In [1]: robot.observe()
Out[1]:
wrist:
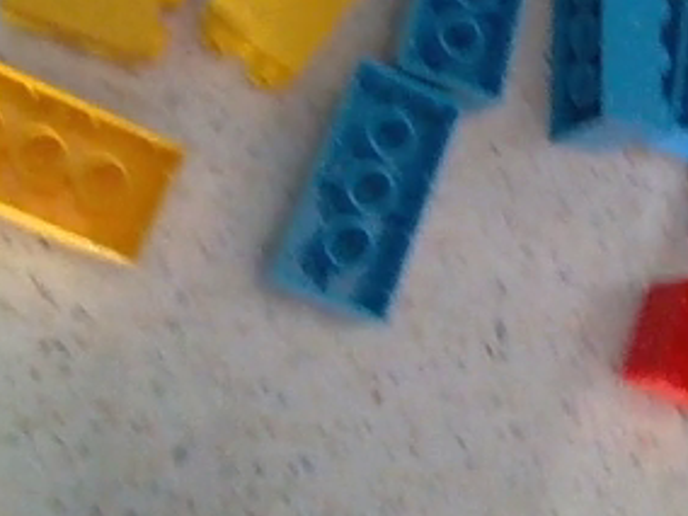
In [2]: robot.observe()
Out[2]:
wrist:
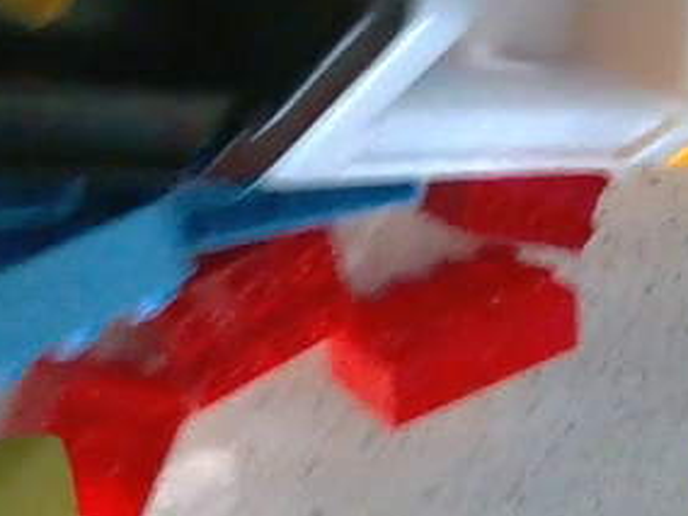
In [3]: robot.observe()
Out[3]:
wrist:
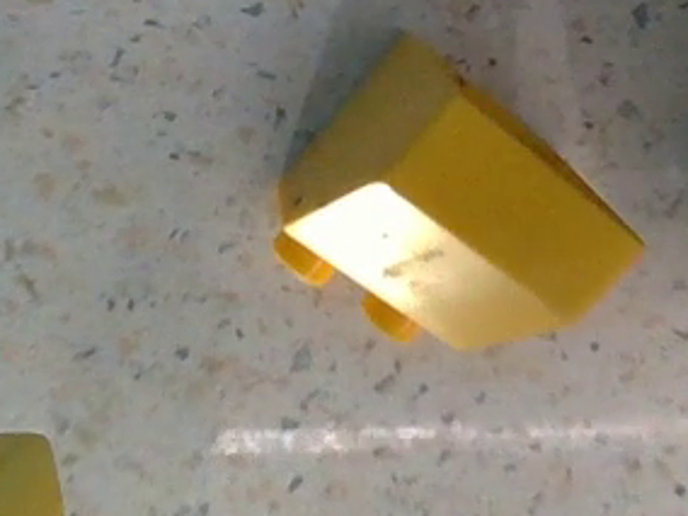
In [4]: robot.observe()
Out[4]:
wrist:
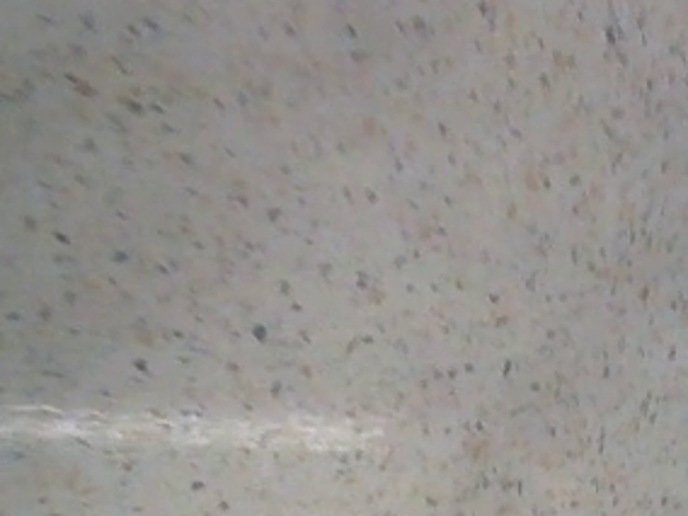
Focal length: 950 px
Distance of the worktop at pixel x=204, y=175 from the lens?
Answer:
About 204 mm.
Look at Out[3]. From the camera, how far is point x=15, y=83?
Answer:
About 124 mm.
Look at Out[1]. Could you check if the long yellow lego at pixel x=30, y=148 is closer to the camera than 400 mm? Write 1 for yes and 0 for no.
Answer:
1
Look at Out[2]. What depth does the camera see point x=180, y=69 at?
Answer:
About 180 mm.
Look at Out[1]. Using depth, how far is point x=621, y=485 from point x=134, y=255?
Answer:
About 155 mm.
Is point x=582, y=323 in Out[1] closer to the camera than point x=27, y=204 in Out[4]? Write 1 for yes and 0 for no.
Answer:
0
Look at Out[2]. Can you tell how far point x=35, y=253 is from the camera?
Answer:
About 180 mm.
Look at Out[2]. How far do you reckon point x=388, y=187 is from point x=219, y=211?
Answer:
About 44 mm.
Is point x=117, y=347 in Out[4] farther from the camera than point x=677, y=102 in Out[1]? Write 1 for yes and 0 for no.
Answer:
0
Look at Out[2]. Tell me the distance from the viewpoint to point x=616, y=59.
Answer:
About 252 mm.
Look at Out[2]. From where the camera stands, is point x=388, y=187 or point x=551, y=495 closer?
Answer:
Point x=388, y=187.
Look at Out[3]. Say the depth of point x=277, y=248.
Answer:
About 128 mm.
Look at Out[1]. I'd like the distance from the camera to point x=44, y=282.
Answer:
About 243 mm.
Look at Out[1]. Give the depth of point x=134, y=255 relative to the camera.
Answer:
About 227 mm.
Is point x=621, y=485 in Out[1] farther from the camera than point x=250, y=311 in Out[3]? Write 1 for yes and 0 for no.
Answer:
1
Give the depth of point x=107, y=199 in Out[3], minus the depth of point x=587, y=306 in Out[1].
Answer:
-151 mm.
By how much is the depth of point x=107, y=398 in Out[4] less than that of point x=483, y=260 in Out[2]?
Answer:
55 mm.
